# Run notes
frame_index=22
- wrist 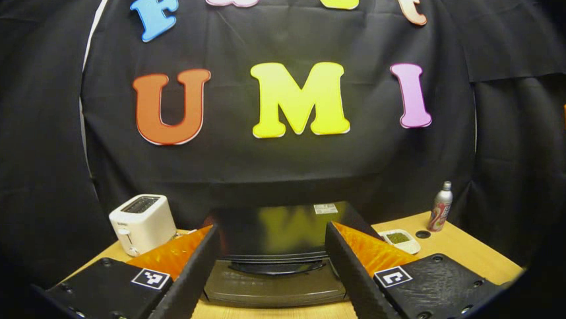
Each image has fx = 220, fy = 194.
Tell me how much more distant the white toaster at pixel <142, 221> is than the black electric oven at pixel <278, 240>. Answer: 0.100 meters
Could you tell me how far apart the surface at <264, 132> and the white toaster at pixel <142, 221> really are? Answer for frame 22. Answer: 0.461 meters
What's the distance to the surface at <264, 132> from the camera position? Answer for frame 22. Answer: 0.655 meters
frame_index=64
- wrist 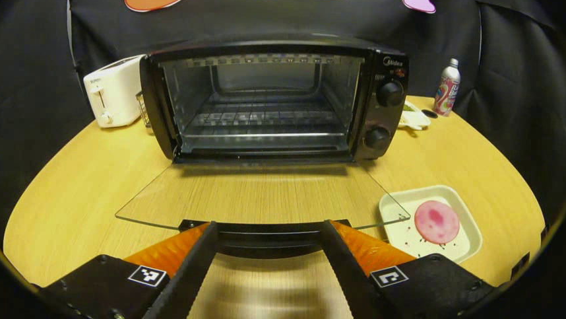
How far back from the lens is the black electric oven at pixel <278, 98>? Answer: 0.390 meters
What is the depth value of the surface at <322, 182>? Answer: 0.266 meters
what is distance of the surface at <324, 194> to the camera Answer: 0.251 meters
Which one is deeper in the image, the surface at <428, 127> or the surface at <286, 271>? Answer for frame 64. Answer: the surface at <428, 127>
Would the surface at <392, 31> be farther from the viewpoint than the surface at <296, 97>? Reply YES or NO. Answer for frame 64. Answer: YES
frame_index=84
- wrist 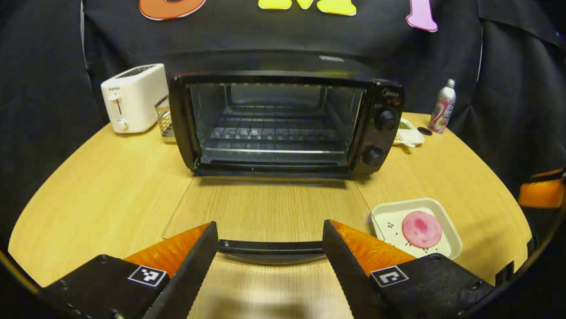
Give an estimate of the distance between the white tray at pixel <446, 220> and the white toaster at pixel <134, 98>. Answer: 0.645 meters
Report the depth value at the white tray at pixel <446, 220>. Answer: 0.238 meters
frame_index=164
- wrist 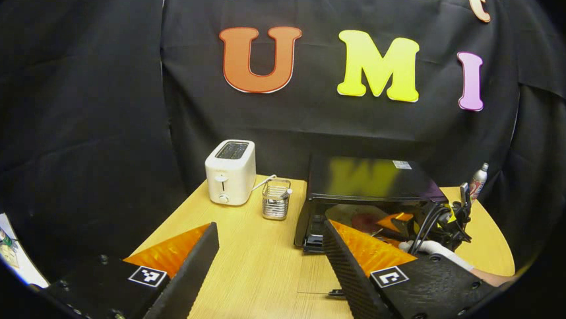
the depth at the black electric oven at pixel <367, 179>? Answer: 0.426 meters
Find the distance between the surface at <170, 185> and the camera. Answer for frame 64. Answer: 0.256 meters
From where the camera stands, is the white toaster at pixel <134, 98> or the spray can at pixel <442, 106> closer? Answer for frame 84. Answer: the white toaster
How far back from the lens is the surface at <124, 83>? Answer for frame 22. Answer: 0.564 meters
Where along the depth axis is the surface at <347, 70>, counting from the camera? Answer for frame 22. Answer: 0.657 meters
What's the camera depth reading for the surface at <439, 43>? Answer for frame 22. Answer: 0.592 meters
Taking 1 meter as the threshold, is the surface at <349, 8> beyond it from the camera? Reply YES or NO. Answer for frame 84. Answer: NO
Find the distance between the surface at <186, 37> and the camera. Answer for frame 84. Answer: 0.504 meters
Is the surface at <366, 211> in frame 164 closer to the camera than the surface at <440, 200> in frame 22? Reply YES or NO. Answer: YES
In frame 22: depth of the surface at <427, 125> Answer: 0.663 meters
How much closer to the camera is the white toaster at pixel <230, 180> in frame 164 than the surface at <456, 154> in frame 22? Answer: 0.137 meters
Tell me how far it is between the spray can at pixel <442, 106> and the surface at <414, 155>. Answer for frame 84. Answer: 0.217 meters
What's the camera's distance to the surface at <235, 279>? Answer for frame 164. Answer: 0.362 meters
